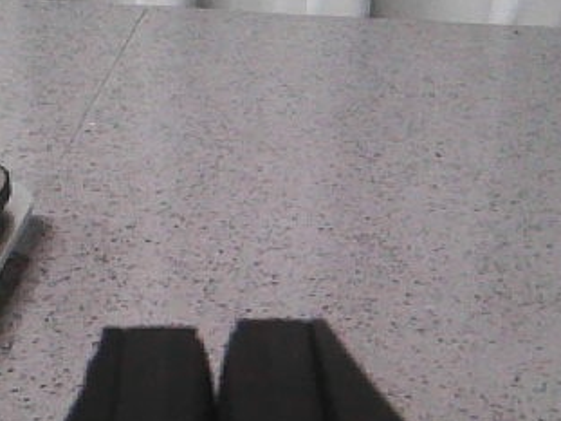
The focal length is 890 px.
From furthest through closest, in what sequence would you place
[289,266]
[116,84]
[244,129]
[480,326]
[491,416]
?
[116,84]
[244,129]
[289,266]
[480,326]
[491,416]

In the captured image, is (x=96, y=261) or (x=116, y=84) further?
(x=116, y=84)

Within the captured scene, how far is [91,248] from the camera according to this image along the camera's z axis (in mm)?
398

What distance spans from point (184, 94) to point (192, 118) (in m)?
0.03

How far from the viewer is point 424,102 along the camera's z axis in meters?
0.55

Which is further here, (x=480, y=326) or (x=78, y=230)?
(x=78, y=230)

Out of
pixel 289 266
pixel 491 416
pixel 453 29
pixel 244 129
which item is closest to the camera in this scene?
pixel 491 416

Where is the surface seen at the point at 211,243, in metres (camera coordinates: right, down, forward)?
(-0.031, 0.015, 0.409)

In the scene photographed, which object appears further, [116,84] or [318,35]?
[318,35]

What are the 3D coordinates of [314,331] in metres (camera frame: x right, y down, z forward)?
(0.004, 0.015, 0.111)

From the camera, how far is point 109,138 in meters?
0.49

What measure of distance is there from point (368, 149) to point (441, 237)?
86mm

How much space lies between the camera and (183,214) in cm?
42.7

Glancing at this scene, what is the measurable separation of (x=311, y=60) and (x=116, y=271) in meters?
0.26

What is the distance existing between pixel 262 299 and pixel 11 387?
0.11m

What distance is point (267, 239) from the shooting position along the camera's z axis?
41.4 centimetres

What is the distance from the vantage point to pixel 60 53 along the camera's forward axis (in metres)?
0.58

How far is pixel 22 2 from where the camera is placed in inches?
25.92

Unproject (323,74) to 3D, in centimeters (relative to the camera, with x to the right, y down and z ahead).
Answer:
(2.8, -8.7, 57.3)

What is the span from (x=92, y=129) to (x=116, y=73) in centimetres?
7.8

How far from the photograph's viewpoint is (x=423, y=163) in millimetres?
482

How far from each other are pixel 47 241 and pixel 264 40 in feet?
0.90

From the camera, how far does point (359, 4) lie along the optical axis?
670mm
